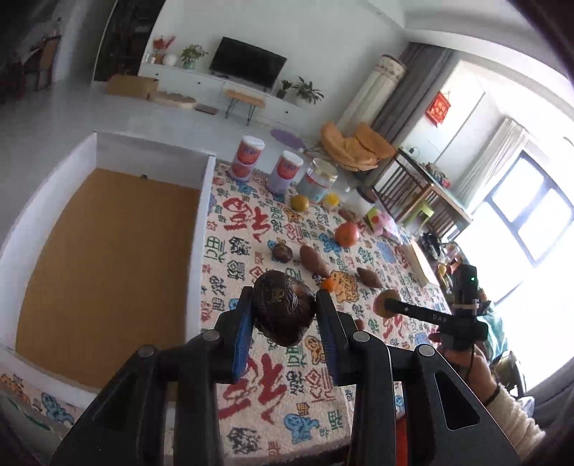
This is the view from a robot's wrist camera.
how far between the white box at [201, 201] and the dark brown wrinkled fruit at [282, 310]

29 cm

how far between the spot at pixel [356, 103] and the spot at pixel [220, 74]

183 cm

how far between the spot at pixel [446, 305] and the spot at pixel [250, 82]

302 cm

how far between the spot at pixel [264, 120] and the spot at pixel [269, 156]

97 cm

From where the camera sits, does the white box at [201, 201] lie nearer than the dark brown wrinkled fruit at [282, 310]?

no

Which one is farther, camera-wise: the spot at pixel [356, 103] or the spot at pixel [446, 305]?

the spot at pixel [356, 103]

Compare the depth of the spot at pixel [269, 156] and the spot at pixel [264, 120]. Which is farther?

the spot at pixel [264, 120]

